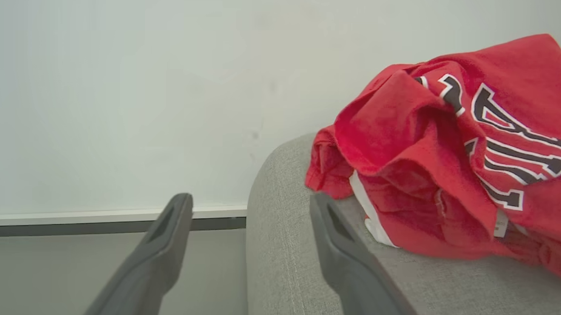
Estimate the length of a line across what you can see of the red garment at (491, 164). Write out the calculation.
Actual size ≈ 16.2 cm
Endpoints: (470, 258), (520, 39)
Size in pixels = √((520 - 470)² + (258 - 39)²) = 225 px
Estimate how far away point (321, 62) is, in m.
0.487
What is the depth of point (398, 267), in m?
0.224
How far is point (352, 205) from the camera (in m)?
0.281
